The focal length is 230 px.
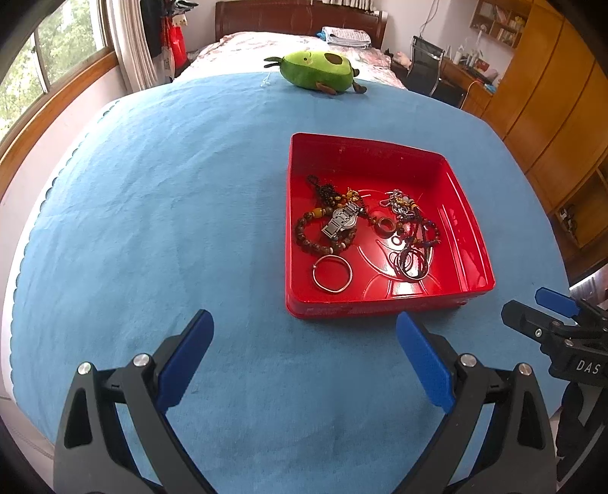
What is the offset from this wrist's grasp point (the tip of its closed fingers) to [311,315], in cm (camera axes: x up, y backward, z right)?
(-3.1, -10.0, 0.6)

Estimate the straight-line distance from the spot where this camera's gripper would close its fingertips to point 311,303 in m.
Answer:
0.062

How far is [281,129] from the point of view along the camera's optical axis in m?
0.387

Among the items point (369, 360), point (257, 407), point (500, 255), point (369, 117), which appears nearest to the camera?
point (257, 407)

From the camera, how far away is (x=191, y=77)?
1.135 meters

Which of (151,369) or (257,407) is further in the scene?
(257,407)

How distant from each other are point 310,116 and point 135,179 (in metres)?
0.351

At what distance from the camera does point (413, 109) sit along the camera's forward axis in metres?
0.500

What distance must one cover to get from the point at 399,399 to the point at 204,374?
0.218 m

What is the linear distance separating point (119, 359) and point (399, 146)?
0.477 m

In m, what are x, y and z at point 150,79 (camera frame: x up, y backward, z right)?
(1.397, -1.198, -1.273)

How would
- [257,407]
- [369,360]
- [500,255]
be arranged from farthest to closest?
[500,255]
[369,360]
[257,407]

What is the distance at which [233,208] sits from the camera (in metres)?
0.300

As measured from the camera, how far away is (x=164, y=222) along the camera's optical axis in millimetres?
280

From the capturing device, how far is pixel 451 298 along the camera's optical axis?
22.0 centimetres

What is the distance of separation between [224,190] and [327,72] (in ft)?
1.248

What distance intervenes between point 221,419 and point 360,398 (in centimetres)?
15.0

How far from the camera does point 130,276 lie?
241mm

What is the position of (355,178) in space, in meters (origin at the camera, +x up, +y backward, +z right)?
(0.111, -0.348, 0.077)

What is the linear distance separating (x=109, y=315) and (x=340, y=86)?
63.3cm

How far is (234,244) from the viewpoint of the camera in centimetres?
27.7

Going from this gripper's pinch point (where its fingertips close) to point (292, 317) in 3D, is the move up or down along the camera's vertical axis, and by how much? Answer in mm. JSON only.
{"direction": "down", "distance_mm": 38}

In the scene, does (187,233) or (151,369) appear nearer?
(151,369)

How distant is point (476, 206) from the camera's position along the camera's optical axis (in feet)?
1.186

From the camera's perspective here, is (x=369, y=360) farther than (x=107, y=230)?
No

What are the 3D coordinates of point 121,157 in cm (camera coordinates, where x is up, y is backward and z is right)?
(18.7, -33.6, -37.3)

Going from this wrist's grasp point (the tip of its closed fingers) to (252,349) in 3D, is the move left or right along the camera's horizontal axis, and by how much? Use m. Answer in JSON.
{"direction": "left", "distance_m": 0.056}
